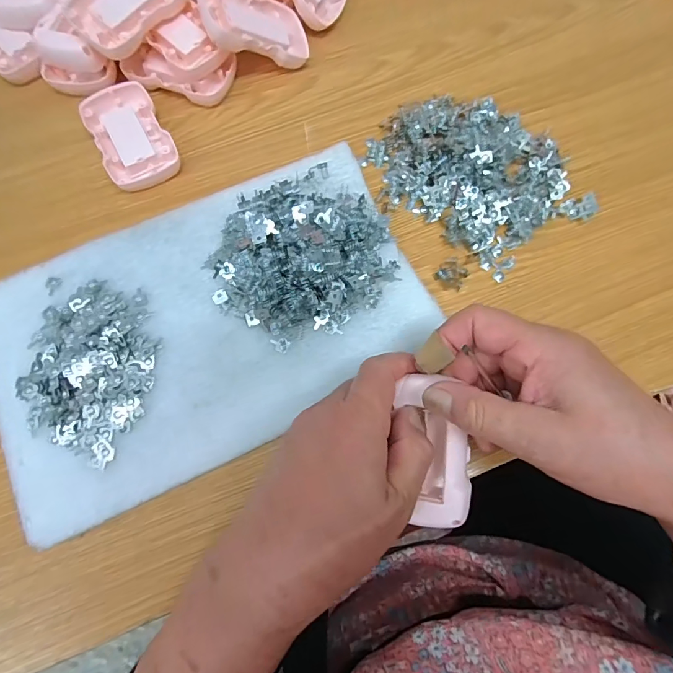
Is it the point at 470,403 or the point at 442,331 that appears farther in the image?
the point at 442,331

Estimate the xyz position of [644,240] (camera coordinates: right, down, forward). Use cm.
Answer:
(24.8, -7.7, 32.9)

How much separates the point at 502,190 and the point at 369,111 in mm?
133

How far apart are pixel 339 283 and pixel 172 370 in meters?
0.132

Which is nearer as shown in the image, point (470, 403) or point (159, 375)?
point (470, 403)

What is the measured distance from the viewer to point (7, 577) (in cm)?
26.2

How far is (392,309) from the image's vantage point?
0.299m

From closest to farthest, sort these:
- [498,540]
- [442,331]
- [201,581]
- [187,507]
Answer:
[201,581] < [442,331] < [187,507] < [498,540]

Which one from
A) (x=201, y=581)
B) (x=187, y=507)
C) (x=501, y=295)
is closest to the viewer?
(x=201, y=581)

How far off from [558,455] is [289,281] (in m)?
0.184

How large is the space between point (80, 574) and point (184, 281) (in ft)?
0.667

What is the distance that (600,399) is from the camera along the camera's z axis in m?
0.186

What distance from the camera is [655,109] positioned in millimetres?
366

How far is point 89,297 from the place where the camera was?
294 mm

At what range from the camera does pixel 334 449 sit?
19.7cm

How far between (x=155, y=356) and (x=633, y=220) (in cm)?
38.6

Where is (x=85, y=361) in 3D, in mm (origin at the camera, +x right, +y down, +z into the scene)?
(-173, 17, 282)

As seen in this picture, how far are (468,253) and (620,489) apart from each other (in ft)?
0.626

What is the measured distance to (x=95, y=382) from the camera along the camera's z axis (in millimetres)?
280

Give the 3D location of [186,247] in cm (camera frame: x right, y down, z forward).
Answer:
(-11.2, -6.6, 30.5)

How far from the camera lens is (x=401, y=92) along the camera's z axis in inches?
14.03

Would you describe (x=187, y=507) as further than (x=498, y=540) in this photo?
No

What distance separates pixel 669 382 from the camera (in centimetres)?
30.4
